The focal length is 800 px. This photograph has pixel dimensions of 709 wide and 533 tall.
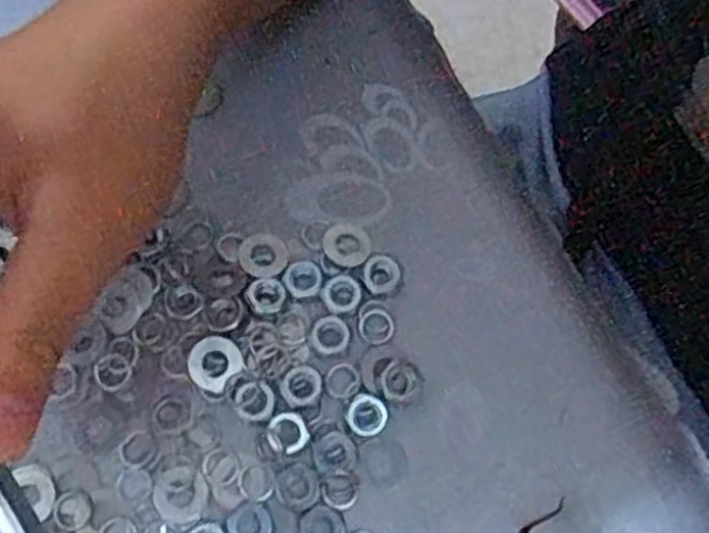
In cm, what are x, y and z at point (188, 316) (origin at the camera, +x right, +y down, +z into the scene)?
(-5.3, 1.6, 25.7)

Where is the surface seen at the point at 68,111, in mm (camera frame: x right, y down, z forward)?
(-63, -34, 176)

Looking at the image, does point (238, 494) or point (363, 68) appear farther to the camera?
point (363, 68)

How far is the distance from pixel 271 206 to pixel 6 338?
124 millimetres

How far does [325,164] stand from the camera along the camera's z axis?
0.28 meters

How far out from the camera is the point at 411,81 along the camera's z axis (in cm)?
29.9

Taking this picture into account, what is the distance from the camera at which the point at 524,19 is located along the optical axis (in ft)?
3.96

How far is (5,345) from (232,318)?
0.10 meters

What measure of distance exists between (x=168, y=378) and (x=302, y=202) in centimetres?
7.4

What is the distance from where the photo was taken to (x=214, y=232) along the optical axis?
26.9 centimetres

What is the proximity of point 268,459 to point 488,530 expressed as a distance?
69 millimetres

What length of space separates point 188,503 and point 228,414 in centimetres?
2.9

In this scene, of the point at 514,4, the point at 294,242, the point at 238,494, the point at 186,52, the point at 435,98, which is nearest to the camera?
the point at 186,52

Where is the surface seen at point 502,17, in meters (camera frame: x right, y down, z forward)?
(0.222, -0.373, 1.205)

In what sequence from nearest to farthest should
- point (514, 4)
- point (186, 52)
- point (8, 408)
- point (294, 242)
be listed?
1. point (8, 408)
2. point (186, 52)
3. point (294, 242)
4. point (514, 4)

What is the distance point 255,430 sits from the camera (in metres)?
0.25

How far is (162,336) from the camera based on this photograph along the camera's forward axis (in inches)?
10.06

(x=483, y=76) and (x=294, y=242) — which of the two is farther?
(x=483, y=76)

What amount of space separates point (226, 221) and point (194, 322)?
0.123 feet

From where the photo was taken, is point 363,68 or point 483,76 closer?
point 363,68

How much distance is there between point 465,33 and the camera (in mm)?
1203

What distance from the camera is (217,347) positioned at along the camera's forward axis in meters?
0.25

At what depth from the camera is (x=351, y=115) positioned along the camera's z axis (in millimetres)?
290
